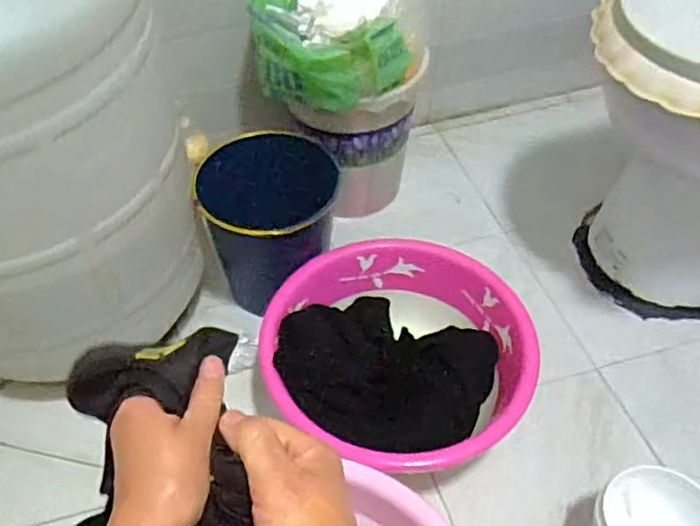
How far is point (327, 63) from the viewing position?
2.925 feet

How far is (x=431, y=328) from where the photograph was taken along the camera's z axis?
0.947 meters

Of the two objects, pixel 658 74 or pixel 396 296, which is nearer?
pixel 658 74

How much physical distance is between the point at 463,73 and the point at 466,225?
307mm

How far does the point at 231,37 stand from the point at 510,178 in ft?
1.833

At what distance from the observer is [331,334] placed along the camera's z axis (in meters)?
0.935

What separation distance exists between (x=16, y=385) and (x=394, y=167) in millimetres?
730

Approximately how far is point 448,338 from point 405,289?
4.07 inches

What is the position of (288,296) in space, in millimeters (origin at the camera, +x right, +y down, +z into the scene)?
(-87, 48, 903)

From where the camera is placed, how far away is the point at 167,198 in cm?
80.7

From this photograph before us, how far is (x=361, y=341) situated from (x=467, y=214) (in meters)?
0.395

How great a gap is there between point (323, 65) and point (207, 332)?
1.915 ft

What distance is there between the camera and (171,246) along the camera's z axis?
33.82 inches

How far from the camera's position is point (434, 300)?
0.985 m

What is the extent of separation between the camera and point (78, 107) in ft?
2.043

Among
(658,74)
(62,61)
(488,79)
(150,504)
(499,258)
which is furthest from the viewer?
(488,79)

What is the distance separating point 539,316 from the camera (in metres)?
1.051

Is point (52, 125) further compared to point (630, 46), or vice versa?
point (630, 46)

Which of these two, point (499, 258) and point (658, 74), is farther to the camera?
point (499, 258)

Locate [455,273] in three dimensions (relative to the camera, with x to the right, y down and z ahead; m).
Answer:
(0.152, 0.017, 0.955)

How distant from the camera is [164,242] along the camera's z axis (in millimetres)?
836

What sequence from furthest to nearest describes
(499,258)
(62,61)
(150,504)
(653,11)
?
(499,258) → (653,11) → (62,61) → (150,504)

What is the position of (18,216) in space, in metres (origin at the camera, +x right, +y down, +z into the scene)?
(-0.355, -0.050, 0.662)
